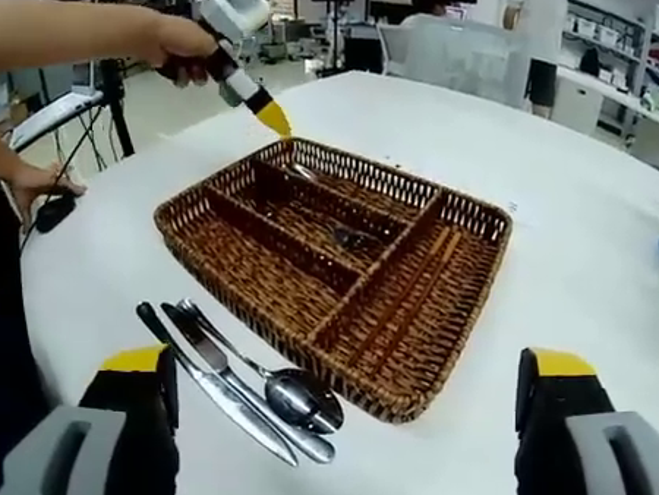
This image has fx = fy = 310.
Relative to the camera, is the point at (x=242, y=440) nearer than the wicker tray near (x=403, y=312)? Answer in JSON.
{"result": true}
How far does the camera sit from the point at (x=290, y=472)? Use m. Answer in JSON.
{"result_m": 0.190}
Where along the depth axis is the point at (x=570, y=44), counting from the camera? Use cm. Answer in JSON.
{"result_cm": 279.0}
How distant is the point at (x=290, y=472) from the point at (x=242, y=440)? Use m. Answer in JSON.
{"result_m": 0.046}
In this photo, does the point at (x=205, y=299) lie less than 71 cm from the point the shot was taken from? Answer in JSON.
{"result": true}
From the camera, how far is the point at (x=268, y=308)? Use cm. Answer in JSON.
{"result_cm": 29.3}
